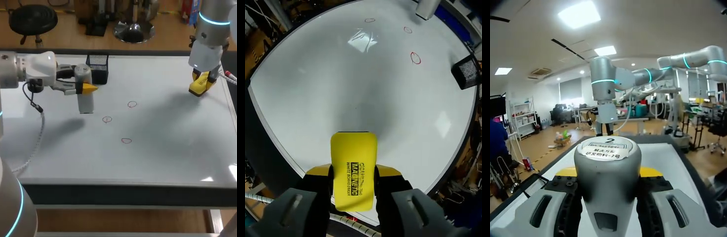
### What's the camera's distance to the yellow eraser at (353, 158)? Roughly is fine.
92 mm.

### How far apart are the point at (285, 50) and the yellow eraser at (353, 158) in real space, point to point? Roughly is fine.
299 mm.

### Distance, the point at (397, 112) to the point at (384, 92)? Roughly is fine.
42 mm.

